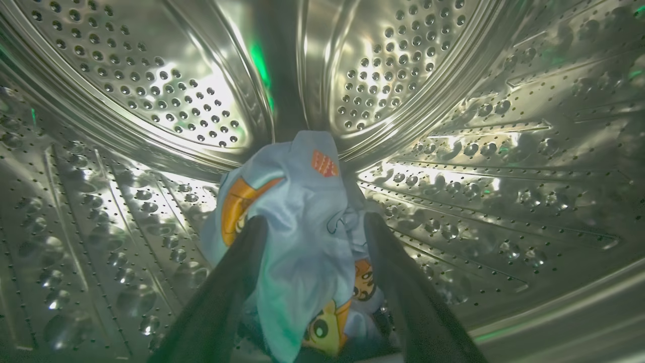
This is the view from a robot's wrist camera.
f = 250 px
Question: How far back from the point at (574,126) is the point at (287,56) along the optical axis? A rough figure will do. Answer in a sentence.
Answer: The point at (287,56) is more remote from the camera than the point at (574,126) by 81 mm.

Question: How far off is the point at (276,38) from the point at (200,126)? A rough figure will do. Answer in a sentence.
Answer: The Euclidean distance from the point at (200,126) to the point at (276,38) measures 134 mm.

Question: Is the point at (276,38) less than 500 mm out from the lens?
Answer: Yes

